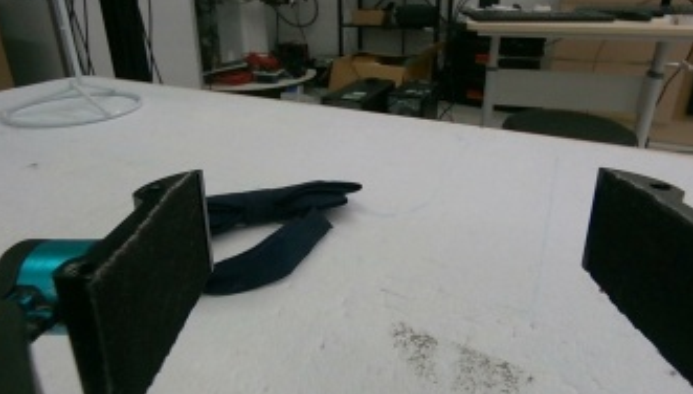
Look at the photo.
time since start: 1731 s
### Find the difference in distance from the camera, pixel 91,168 versus the spot near 451,355. In centimetres, please. Leave out the unit.
17.0

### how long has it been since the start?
it's been 1731 s since the start.

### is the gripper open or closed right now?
the gripper is open, with its two jaws spread apart.

### Length of the straight line joining the spot near 451,355 and pixel 313,59? In centimetres, please. Leave out the unit.
364.2

### Give me the range from the camera to pixel 239,151. In centimetres, please. Leave out the unit.
37.7

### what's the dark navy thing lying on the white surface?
it looks like a folded strip of dark fabric, maybe a strap or tie.

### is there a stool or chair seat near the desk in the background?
yes, there is

